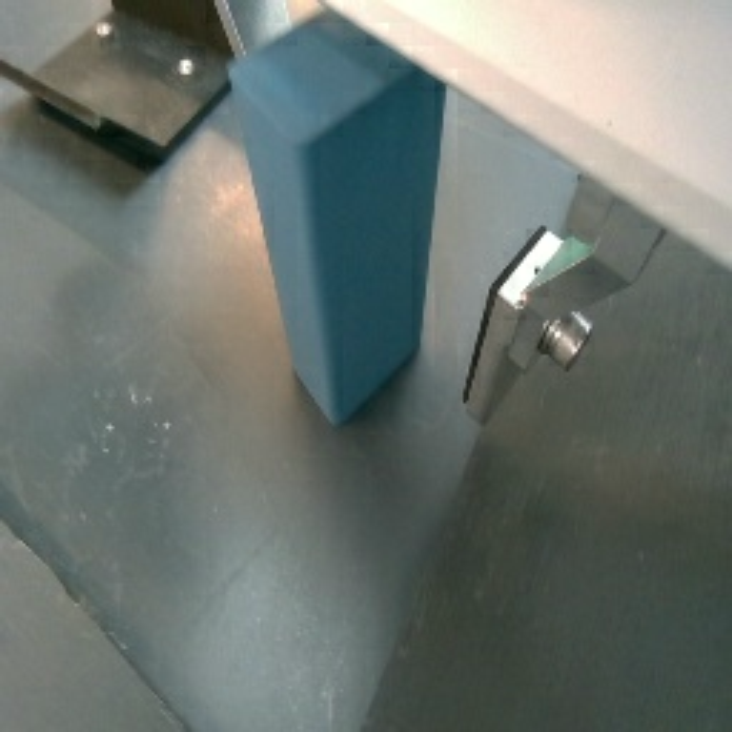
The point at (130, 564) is zero centimetres above the work surface.
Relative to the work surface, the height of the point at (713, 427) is six centimetres.
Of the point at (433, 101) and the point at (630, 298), the point at (433, 101) is higher.
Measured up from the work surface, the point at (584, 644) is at five centimetres.
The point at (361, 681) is zero centimetres above the work surface.
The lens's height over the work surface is sixteen centimetres.
